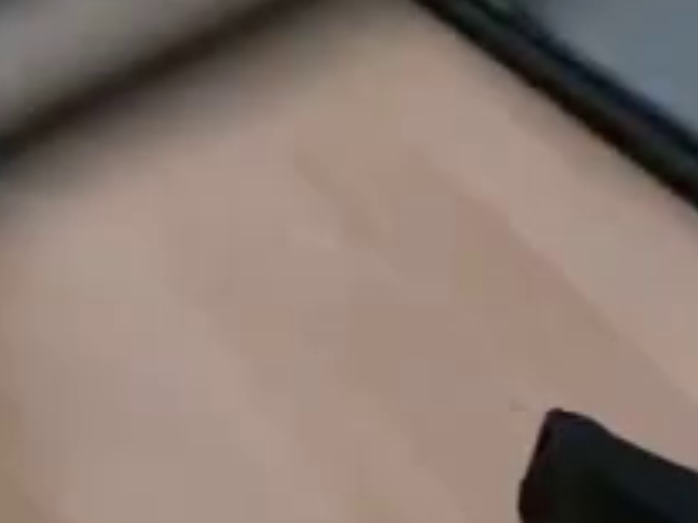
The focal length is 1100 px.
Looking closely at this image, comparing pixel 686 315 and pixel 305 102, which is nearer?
pixel 686 315

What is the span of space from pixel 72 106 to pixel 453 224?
26.0cm

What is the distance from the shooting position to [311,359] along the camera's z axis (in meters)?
0.482

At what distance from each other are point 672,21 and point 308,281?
165.3cm

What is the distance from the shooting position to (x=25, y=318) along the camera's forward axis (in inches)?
21.05

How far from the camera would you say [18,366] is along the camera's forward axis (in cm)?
51.2

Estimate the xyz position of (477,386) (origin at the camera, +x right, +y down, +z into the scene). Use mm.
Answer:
(48, 51, 456)

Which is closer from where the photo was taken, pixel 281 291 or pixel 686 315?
pixel 686 315

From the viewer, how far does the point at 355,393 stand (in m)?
0.465

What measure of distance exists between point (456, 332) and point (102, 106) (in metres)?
0.286

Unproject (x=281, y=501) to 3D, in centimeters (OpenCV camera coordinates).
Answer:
(-2.8, 9.5, 43.3)

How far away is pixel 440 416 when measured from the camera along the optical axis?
449 mm

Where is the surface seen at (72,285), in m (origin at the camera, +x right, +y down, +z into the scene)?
(-0.143, 0.012, 0.547)

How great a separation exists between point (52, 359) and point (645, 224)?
275 millimetres

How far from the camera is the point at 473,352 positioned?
18.48 inches

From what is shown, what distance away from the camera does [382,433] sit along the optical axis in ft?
1.472

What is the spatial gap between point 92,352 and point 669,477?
1.444ft

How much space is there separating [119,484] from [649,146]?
278 millimetres

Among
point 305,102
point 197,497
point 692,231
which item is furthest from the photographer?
point 305,102

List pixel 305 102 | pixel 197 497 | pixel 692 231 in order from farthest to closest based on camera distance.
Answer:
pixel 305 102 > pixel 692 231 > pixel 197 497

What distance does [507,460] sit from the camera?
42.9 cm

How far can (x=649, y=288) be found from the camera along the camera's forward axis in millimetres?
475
